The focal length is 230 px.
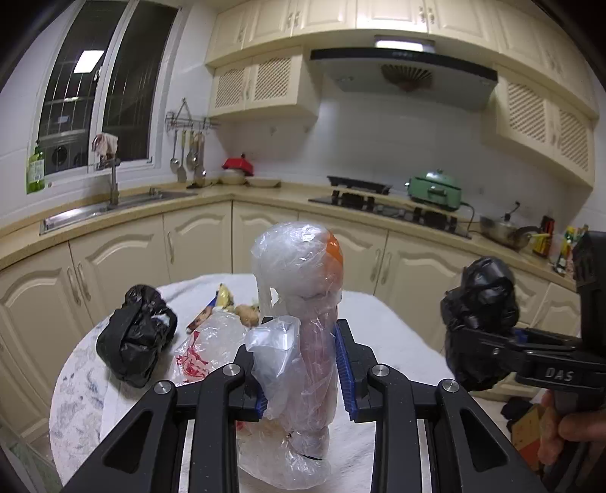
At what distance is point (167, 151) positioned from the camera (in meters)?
1.361

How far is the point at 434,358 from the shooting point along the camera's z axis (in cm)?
32.5

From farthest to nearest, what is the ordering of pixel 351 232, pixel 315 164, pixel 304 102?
pixel 315 164, pixel 304 102, pixel 351 232

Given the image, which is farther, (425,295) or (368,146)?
(368,146)

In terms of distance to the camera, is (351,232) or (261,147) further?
(261,147)

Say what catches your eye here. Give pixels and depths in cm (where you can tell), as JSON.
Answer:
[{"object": "rolled clear plastic bag", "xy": [303, 311]}, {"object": "tabletop", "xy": [385, 326], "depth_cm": 39.9}]

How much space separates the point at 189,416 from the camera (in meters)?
0.065

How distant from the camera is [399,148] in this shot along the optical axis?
1.334 m

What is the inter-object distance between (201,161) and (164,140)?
0.353 metres

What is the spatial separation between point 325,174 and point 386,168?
0.430 m

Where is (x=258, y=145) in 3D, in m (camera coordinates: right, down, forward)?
(-0.348, -0.909, 1.790)

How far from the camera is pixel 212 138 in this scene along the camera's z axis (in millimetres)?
1645

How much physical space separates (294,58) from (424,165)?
41.64 inches

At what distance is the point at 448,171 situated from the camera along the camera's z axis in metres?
1.232

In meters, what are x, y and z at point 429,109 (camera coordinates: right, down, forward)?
(0.791, -0.926, 1.147)

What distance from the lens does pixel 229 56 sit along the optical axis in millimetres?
1215

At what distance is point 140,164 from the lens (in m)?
1.223

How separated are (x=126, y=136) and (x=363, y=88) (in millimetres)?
1543
